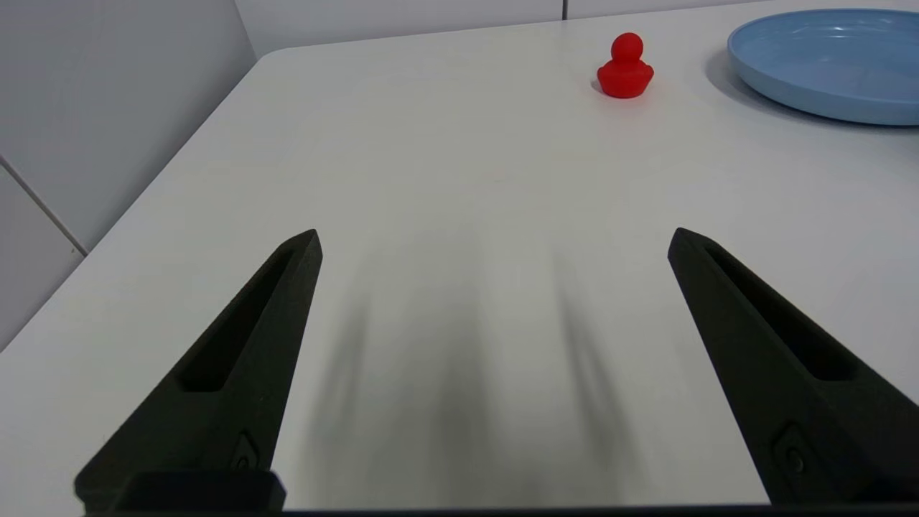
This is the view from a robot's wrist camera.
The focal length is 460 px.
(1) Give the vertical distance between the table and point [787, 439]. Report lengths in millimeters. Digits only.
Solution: 100
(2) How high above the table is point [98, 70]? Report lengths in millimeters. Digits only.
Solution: 79
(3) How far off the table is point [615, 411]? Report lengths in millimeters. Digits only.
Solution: 0
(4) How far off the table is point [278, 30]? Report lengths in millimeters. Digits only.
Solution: 20
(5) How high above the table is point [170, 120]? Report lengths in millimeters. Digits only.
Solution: 17
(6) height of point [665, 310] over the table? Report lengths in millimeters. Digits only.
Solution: 0
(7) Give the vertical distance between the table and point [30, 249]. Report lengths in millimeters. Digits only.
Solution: 24
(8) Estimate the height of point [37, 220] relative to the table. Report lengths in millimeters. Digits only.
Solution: 33
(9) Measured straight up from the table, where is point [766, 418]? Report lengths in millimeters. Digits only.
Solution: 97
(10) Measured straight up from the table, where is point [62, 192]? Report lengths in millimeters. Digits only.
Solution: 35
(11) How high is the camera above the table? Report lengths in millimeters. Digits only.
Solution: 178
